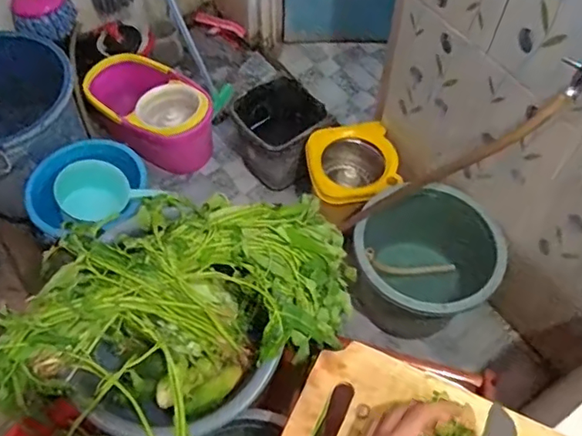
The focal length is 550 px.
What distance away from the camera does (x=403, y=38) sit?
1317 millimetres

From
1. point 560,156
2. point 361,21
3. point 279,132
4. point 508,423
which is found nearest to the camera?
point 508,423

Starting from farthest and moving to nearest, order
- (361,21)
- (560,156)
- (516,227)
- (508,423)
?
1. (361,21)
2. (516,227)
3. (560,156)
4. (508,423)

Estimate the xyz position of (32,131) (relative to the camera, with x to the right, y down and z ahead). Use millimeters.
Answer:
(-679, -228, 1418)

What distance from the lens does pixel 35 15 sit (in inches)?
66.65

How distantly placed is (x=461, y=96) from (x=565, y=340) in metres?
0.613

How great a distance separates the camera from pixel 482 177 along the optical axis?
49.63 inches

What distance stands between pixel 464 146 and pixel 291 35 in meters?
1.032

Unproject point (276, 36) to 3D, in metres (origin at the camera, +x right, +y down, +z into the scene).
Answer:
(-0.056, -0.685, 2.058)

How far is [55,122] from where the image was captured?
1.475 m

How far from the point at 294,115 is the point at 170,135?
0.403m

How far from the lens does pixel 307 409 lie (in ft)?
1.997

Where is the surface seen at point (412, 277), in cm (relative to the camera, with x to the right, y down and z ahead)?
(33.2, 16.3, 149.8)

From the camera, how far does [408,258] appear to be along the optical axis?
4.872 ft

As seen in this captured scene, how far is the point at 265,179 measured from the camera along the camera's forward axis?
1.731m

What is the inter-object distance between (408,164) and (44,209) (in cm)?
96.9

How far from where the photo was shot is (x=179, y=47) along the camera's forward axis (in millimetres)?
1972

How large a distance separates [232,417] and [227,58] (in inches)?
66.79

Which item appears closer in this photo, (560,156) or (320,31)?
(560,156)

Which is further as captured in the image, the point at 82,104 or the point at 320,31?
the point at 320,31

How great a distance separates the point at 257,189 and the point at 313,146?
328 mm

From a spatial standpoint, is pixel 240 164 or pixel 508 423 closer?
pixel 508 423

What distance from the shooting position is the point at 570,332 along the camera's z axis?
1.261 meters
